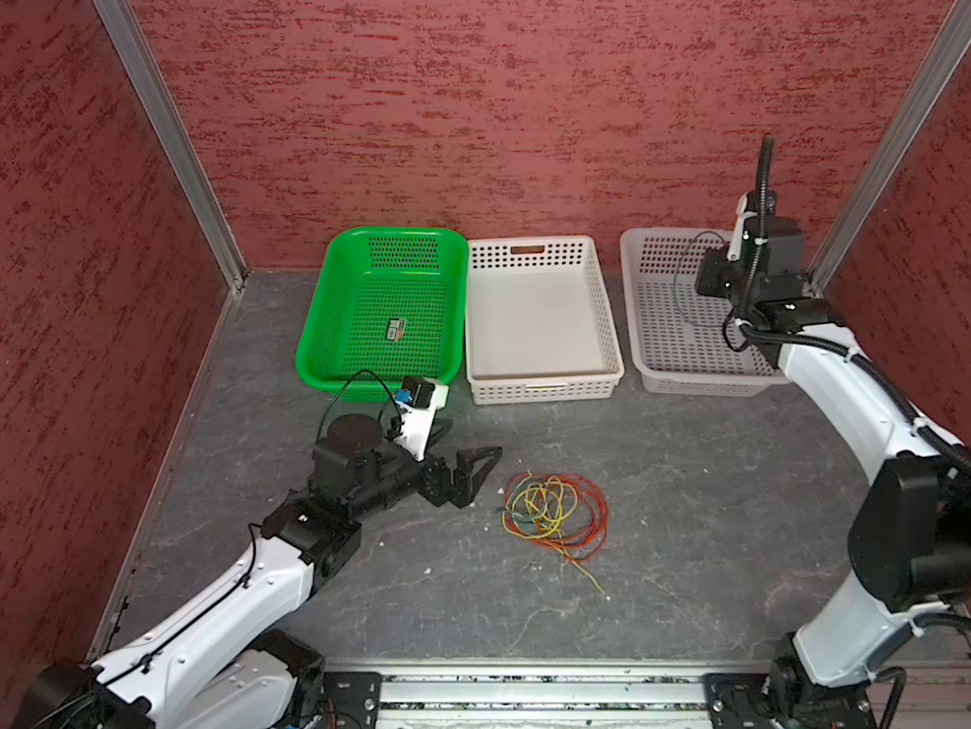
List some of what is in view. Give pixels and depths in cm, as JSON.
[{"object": "aluminium base rail", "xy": [423, 708], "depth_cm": 76.3}]
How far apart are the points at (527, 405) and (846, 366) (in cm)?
55.2
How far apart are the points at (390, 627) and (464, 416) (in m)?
0.341
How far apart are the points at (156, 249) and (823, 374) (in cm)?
98.0
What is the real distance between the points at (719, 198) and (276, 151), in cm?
80.5
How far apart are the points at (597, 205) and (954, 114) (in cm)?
56.5
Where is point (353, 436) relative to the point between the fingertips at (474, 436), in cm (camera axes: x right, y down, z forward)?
-11.7, -2.9, -17.0
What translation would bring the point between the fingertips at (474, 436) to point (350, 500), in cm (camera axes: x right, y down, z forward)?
-11.9, 3.5, -17.4
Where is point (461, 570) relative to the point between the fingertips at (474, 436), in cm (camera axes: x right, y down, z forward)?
-2.2, 20.3, 6.8
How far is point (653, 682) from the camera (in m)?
0.784
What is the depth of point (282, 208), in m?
1.165
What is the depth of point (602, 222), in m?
1.184
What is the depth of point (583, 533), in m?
0.896
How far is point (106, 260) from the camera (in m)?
0.875
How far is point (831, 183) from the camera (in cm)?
112.8
